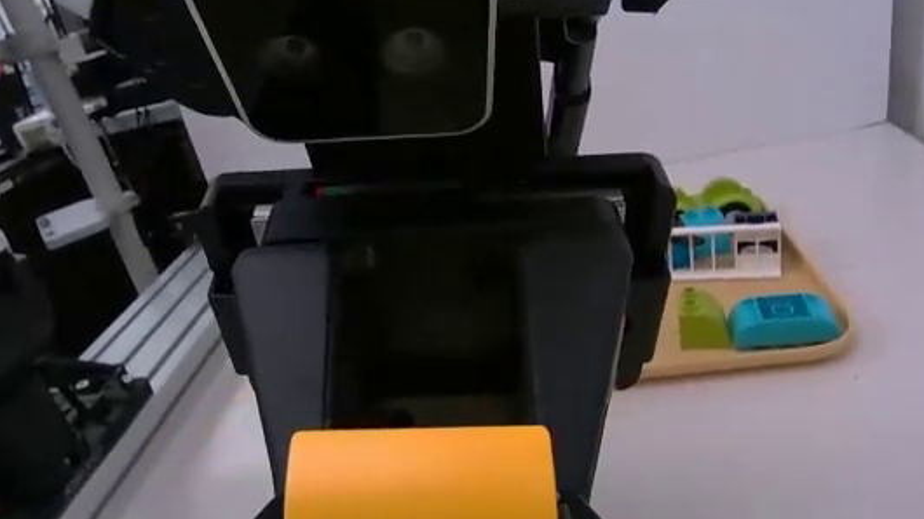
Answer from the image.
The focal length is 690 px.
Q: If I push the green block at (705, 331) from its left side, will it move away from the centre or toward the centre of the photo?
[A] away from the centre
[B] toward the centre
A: [A]
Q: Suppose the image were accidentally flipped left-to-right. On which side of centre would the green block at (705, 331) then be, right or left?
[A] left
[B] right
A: [A]
